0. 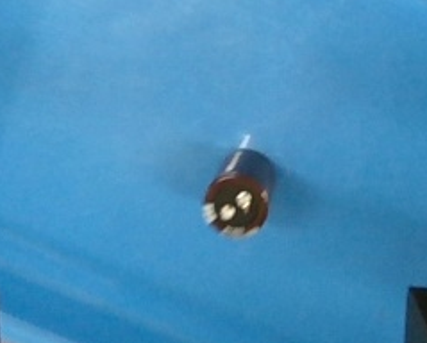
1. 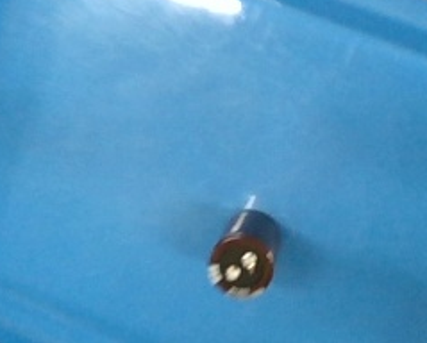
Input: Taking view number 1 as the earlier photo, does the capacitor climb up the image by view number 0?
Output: yes
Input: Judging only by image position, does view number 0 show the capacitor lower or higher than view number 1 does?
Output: higher
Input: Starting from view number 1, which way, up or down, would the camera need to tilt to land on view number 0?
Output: down
